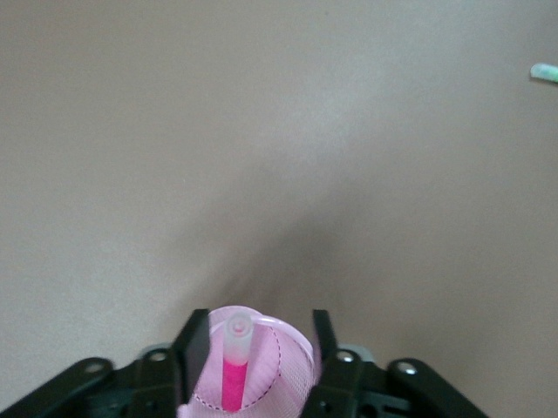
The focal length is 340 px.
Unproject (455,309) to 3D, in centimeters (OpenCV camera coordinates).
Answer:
(17.1, 9.5, 33.0)

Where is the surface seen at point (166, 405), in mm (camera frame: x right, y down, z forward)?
(-29, 49, 85)

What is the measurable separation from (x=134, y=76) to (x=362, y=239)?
0.257m

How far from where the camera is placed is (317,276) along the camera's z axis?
30.5 cm

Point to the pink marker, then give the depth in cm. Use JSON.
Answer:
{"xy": [234, 366], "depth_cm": 19.7}

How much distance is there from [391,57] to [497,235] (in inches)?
8.84

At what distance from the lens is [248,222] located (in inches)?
11.80

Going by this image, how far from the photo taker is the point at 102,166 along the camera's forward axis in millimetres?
280

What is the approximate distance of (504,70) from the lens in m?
0.406

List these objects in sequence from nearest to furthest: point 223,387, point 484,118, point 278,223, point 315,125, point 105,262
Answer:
point 223,387 < point 105,262 < point 278,223 < point 315,125 < point 484,118

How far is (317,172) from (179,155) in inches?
5.05

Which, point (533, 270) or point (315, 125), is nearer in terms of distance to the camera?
point (315, 125)

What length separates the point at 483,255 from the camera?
1.146 feet

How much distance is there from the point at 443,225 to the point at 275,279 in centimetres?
18.3

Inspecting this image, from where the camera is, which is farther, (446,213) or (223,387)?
(446,213)

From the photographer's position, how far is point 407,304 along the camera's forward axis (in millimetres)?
319

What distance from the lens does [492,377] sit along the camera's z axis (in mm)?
325

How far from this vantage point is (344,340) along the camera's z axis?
0.981ft
